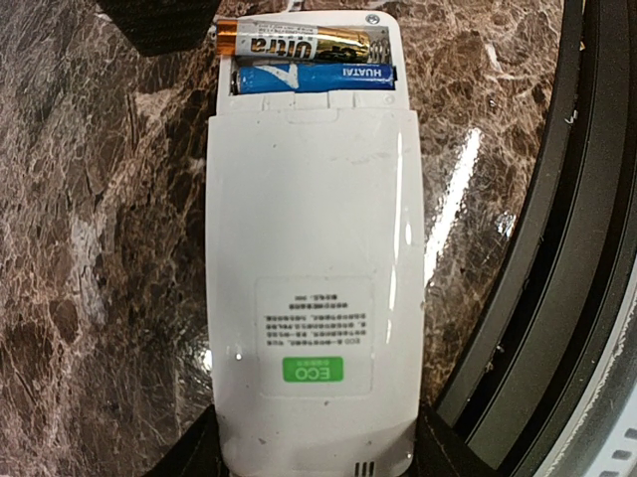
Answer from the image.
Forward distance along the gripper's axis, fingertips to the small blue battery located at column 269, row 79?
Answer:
Around 0.031 m.
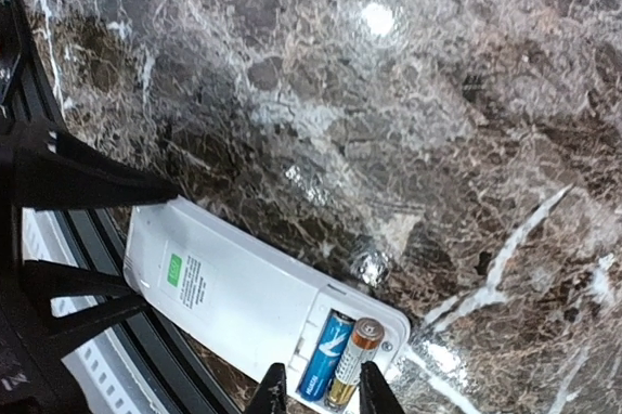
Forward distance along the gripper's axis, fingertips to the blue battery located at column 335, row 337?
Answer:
Around 0.029 m.
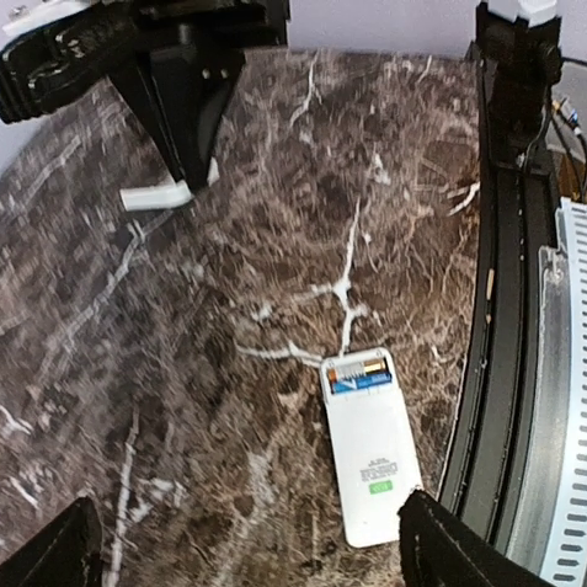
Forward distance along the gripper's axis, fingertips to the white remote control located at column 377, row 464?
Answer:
Around 0.123 m.
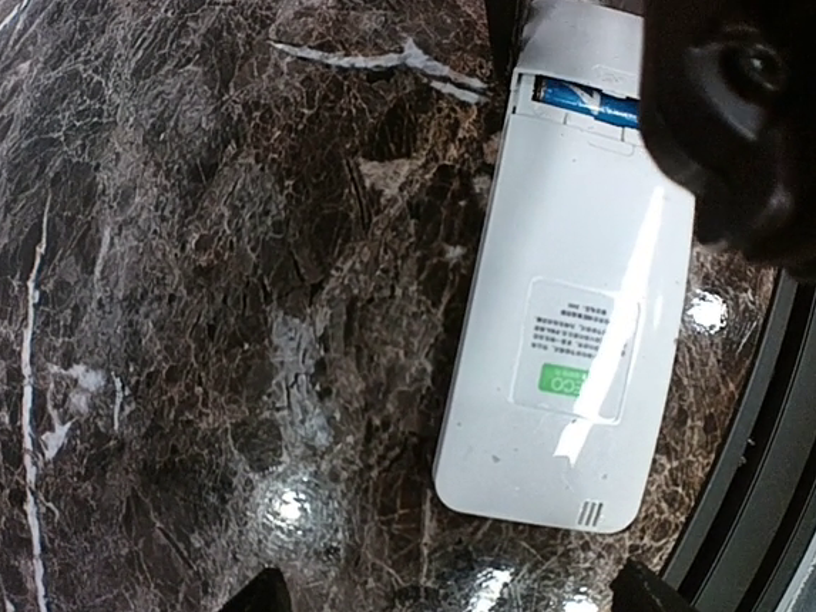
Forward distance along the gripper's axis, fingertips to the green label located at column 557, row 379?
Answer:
Around 0.037 m.
